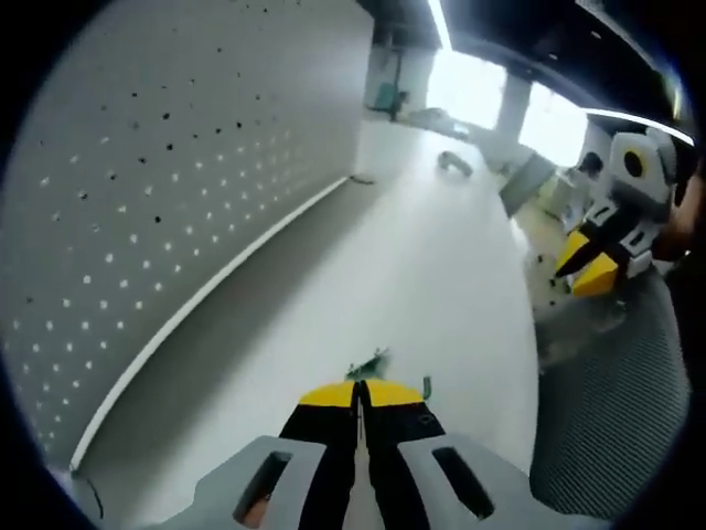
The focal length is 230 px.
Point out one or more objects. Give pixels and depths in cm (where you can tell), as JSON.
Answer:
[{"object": "white tabletop", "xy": [419, 265], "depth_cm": 28.6}, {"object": "white perforated pegboard panel", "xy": [166, 187], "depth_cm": 12.8}, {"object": "thin green wire hook", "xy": [424, 385]}]

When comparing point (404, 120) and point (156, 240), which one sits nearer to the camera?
point (156, 240)

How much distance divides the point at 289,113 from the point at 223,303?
226 mm

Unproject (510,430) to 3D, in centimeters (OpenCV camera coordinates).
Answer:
(13.6, 14.1, 13.6)

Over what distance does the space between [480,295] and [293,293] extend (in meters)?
0.217

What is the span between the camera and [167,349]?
0.156 metres

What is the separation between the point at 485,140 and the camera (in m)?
3.895

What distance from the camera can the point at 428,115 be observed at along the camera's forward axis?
297.1 cm

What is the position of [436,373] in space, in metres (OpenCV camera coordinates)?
(0.069, 0.090, 0.181)

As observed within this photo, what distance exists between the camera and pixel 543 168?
2.167ft

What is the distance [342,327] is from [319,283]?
0.059m

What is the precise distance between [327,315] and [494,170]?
5.503 meters

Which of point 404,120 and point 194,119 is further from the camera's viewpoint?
point 404,120

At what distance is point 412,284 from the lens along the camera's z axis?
26.0 centimetres

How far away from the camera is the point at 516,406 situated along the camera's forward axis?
0.502 feet

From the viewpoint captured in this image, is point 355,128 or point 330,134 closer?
point 330,134

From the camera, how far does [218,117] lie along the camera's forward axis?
0.144 meters

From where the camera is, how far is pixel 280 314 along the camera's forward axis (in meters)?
0.210
